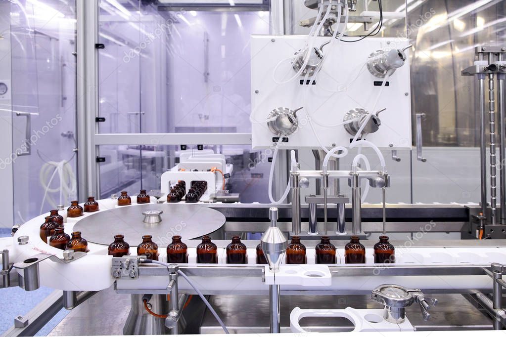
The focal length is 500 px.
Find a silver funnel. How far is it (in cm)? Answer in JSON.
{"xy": [273, 242], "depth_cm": 76.7}
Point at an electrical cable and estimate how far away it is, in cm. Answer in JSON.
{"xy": [195, 289], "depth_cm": 85.2}
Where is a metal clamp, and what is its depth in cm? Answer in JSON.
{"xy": [34, 267], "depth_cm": 81.3}
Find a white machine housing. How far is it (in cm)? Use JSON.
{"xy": [328, 91], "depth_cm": 125.8}
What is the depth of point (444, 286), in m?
0.93
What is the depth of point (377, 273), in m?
0.89
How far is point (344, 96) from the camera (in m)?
1.26
